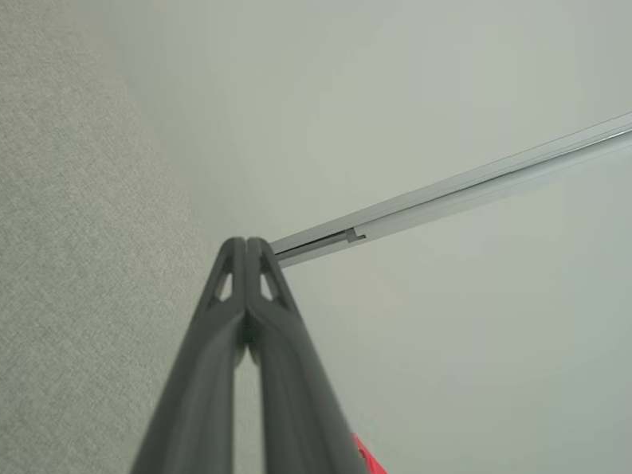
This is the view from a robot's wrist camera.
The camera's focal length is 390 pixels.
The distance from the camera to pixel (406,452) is 43.2in.
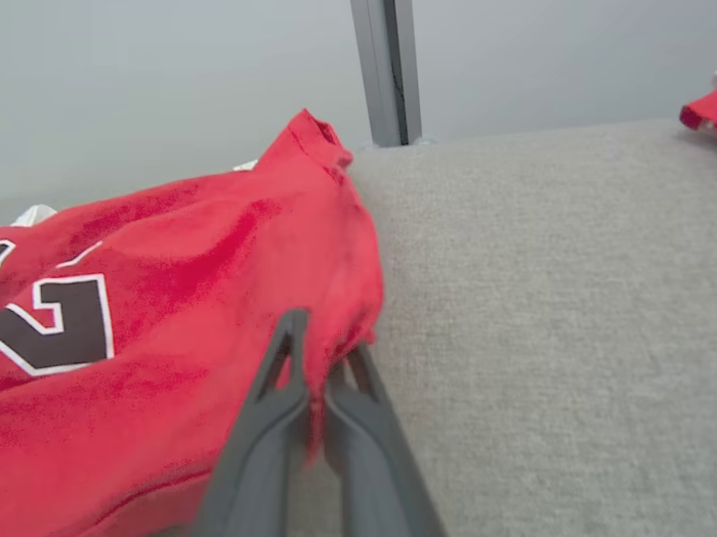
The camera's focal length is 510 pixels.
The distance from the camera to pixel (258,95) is 26.1in.
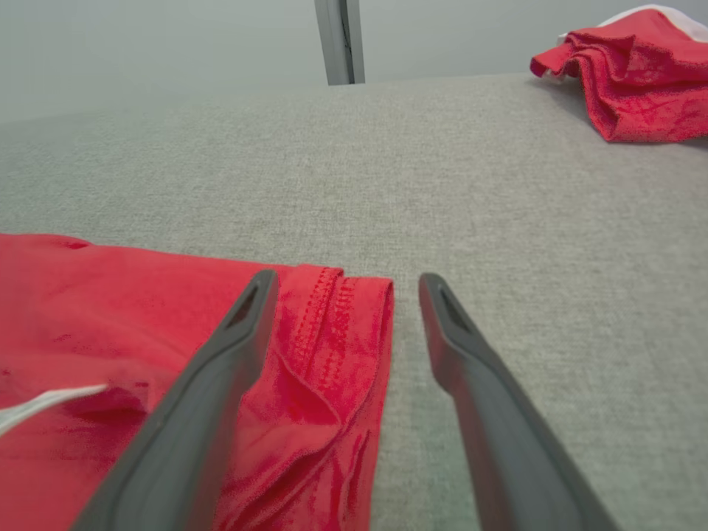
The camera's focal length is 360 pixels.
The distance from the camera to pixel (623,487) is 3.8in.
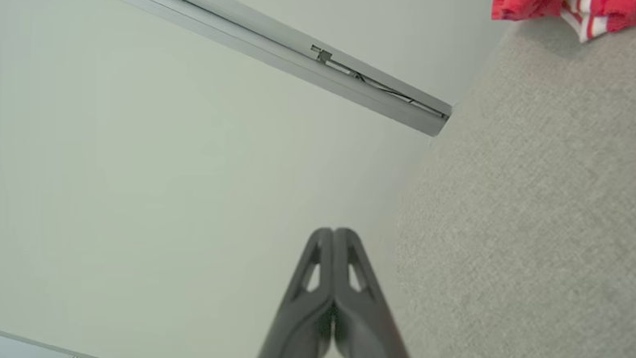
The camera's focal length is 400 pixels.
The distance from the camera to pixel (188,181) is 32.0in.
